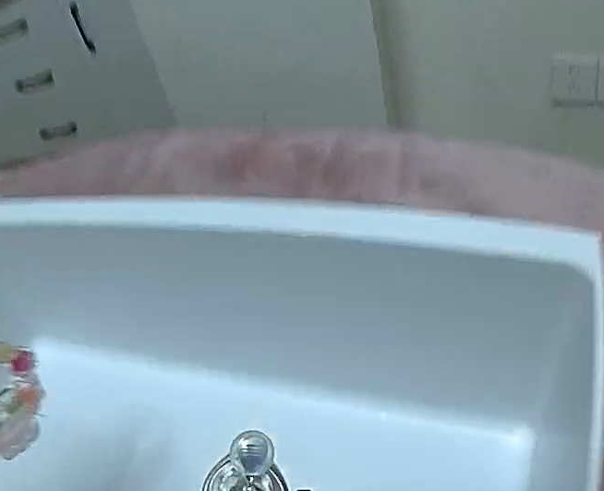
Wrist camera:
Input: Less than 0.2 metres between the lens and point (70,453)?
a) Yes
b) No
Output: b
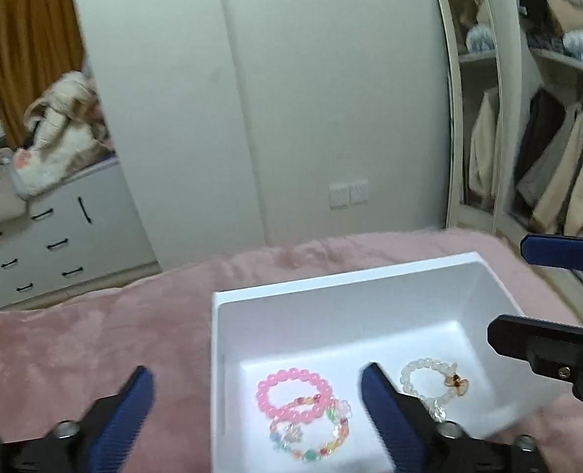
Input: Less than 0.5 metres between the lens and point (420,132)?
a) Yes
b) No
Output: b
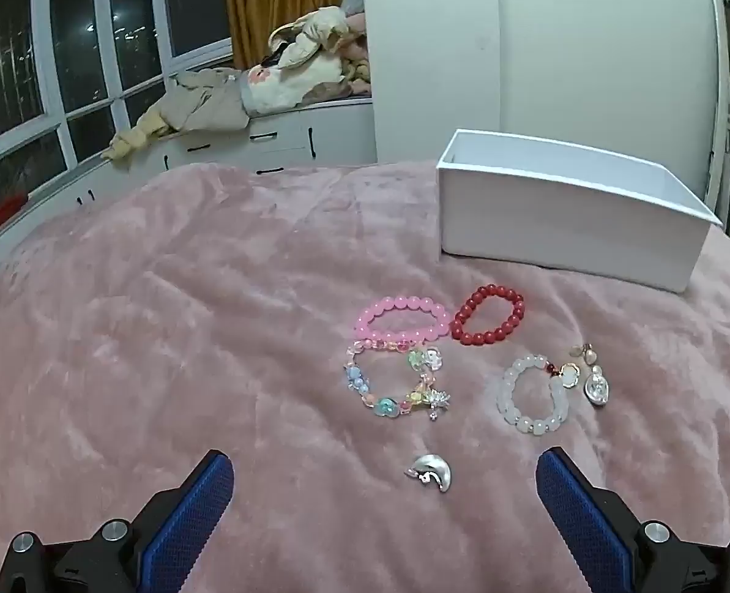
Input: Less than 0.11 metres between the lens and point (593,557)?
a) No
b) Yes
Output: b
